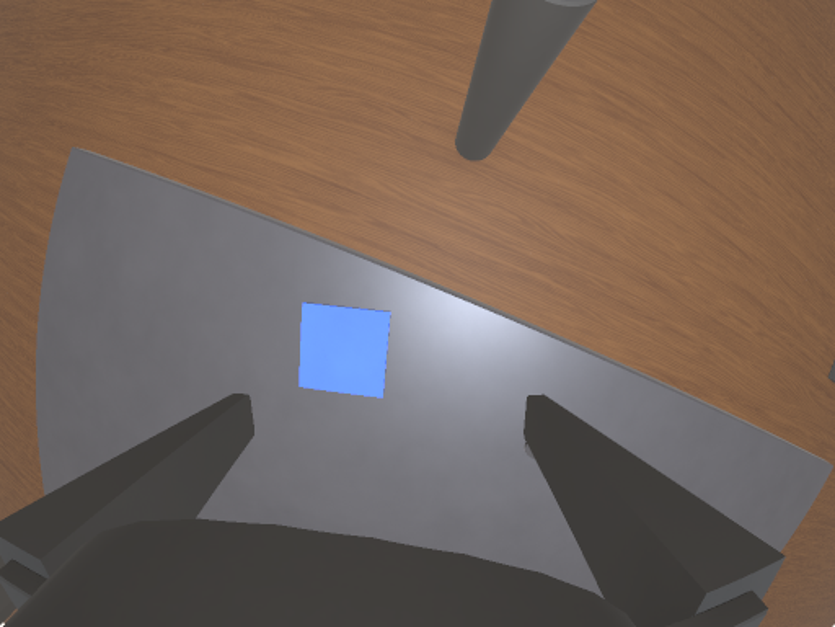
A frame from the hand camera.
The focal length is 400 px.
Out of the point at 397,293 and the point at 494,554, which is closer to the end effector?
Answer:
the point at 397,293
Please tell me the depth of the tile as seen from the camera.
Answer:
~30.3 cm
Measure the gap from the fingertips to the point at 242,363.
Answer:
~21.6 cm
How far do I shift left or right to line up with the tile?
Answer:
left by 4.3 cm
